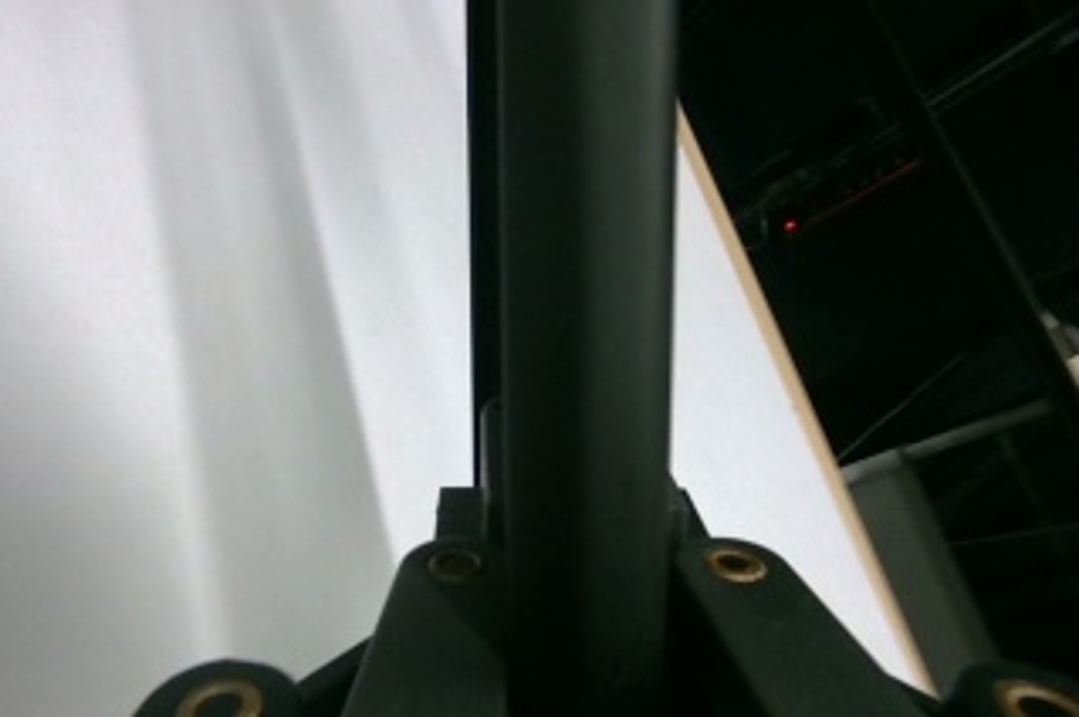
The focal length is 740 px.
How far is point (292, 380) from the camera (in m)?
0.188
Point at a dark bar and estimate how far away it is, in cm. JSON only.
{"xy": [586, 49], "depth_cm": 5.1}
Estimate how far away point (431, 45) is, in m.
0.314
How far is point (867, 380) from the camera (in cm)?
181.5
